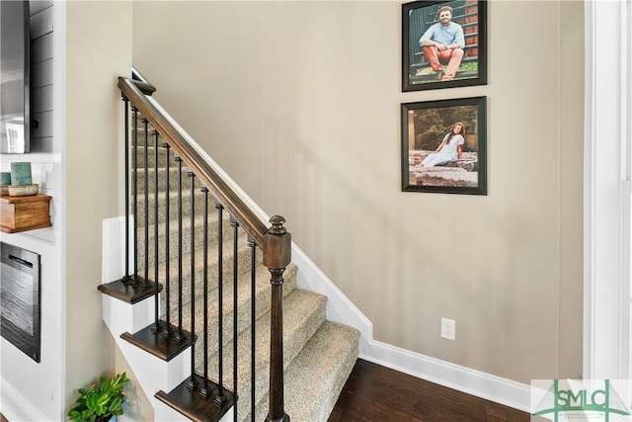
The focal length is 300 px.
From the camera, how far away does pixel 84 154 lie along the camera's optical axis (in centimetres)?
141

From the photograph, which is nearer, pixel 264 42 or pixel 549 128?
pixel 549 128

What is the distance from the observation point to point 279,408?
3.90 ft

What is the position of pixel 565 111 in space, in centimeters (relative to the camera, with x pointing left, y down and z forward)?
(-128, -51, 154)

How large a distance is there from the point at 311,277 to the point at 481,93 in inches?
68.5

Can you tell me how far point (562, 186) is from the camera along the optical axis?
63.1 inches

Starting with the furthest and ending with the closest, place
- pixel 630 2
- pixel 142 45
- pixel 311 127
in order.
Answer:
pixel 142 45 → pixel 311 127 → pixel 630 2

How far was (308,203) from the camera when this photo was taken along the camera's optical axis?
2.42 m

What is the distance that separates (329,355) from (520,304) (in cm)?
121

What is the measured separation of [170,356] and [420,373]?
5.26 feet

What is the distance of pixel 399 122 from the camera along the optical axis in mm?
2031

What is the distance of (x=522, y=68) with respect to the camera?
66.7 inches

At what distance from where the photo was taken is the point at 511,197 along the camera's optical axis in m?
1.77

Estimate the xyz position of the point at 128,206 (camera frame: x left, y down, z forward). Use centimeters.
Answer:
(98, -3, 157)

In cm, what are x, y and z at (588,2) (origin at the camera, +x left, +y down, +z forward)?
(-112, -86, 124)

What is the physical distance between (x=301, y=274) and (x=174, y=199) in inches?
45.6

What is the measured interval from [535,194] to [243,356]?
186 centimetres

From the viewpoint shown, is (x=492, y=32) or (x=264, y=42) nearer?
(x=492, y=32)

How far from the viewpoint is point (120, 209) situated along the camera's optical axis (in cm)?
157

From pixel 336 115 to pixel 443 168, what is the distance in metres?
0.87

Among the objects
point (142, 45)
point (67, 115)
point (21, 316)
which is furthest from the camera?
point (142, 45)

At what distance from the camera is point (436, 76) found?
1.89 metres

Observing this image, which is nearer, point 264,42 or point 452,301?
point 452,301
